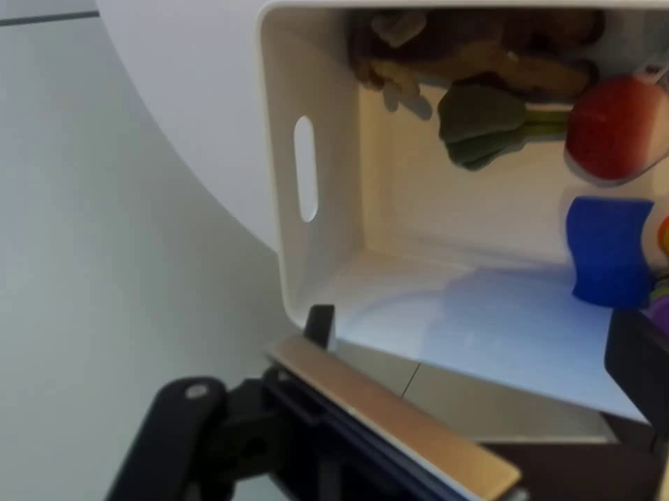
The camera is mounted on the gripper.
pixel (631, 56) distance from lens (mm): 405
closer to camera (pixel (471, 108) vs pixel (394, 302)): pixel (471, 108)
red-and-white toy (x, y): (614, 129)
